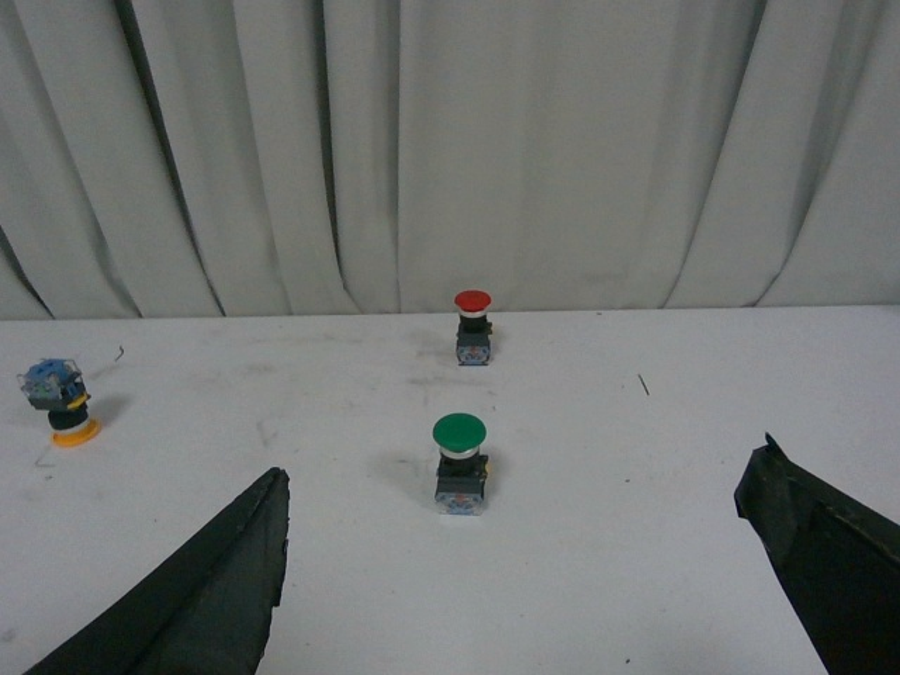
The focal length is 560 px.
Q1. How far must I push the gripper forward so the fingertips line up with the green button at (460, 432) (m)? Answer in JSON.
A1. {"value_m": 0.249}

